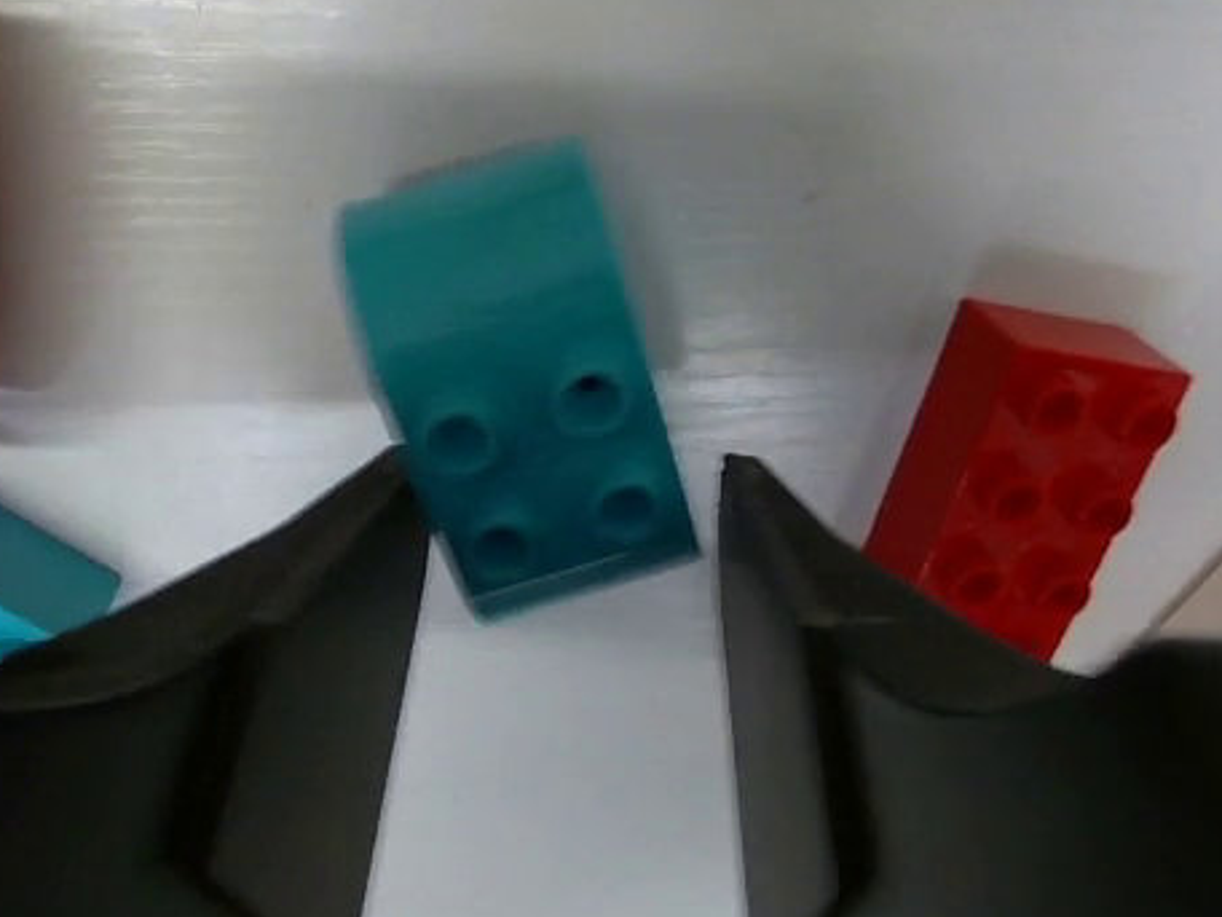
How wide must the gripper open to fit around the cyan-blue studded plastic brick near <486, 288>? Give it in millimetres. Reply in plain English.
The cyan-blue studded plastic brick near <486, 288> has a width of 30 mm.
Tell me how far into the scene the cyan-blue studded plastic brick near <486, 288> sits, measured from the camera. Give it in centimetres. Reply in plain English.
Measured from the camera, the cyan-blue studded plastic brick near <486, 288> is 12.1 cm away.
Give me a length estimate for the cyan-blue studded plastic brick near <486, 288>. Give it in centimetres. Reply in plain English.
Along its longest axis, the cyan-blue studded plastic brick near <486, 288> measures 5.6 cm.
